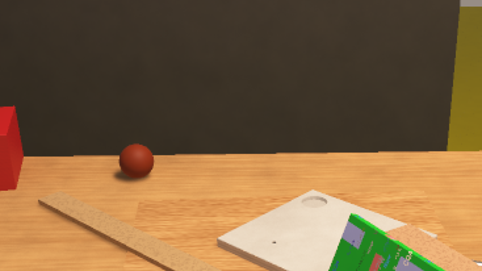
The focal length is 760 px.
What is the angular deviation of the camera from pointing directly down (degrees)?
69 degrees
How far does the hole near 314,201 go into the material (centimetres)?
0.4 centimetres
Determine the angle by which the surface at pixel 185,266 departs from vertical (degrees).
89 degrees
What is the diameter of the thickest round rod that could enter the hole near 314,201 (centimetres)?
2.8 centimetres
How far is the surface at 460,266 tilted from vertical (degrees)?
90 degrees
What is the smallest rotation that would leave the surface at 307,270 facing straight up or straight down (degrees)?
1 degree
